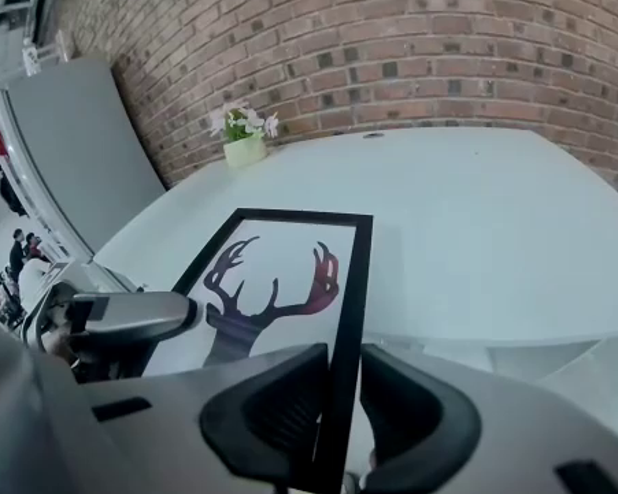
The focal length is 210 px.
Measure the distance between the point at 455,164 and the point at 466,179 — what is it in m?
0.06

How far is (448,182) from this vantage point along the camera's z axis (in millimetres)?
239

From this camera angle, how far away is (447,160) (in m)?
0.29

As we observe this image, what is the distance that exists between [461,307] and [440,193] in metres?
0.17

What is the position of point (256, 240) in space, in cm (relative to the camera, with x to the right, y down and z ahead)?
(-5.1, -0.7, 20.1)

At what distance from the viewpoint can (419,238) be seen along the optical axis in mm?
180

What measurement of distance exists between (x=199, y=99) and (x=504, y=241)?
3.322 ft

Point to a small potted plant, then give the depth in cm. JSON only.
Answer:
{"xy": [243, 147], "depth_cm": 55.3}

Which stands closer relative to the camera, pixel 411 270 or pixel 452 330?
pixel 452 330

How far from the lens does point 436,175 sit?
0.860 feet

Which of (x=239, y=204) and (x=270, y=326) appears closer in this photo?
(x=270, y=326)

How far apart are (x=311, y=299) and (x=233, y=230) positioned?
124 mm

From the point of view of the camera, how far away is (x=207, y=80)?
62.2 cm

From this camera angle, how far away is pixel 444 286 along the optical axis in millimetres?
135

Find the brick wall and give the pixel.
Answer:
(421, 23)

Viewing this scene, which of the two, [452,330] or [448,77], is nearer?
[452,330]

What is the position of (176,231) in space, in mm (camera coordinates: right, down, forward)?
(-251, -27, 366)

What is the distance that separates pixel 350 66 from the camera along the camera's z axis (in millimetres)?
465

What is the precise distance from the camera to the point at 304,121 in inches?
24.70
